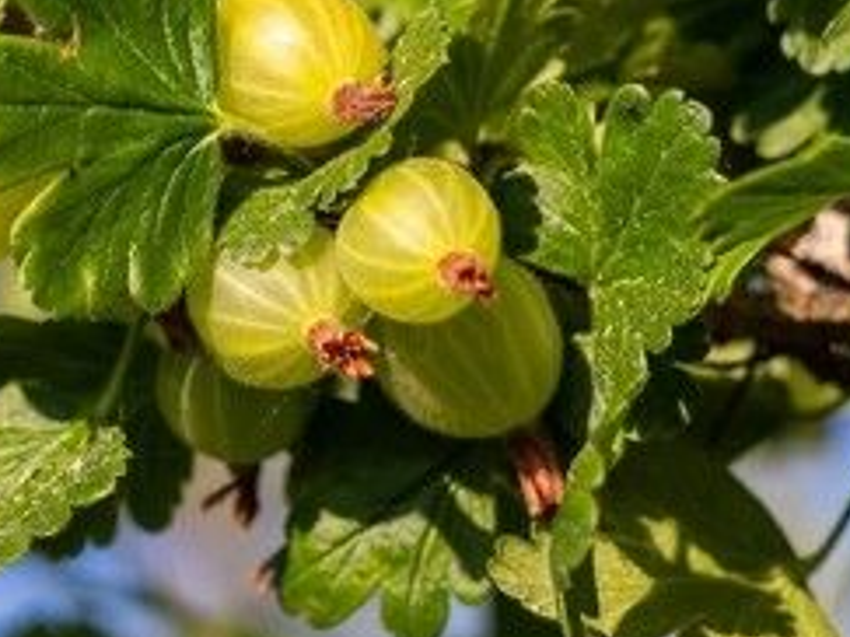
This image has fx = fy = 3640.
<question>What's the camera's distance to the point at (341,397)? (Unit: inches)</question>
<answer>15.7</answer>
<question>Where along the depth axis is the serrated leaf at (617,253), counting from the camera? (Unit: inches)</question>
<answer>14.2</answer>
<question>What's the depth to the gooseberry at (281,320)? (Unit: inches)</question>
<answer>14.2</answer>
<question>Can you tell if the point at (627,243) is more than 30 in away from the camera?</question>
<answer>No.</answer>
<question>Judge whether the point at (152,379) lies more than 7 in away from the camera.</question>
<answer>Yes.</answer>
<question>Estimate the distance between the camera and the point at (505,327). (Unit: inches)</question>
<answer>14.3</answer>
<question>Distance, the serrated leaf at (617,253) to the gooseberry at (281,320)? (Unit: inches)</question>
<answer>1.3</answer>
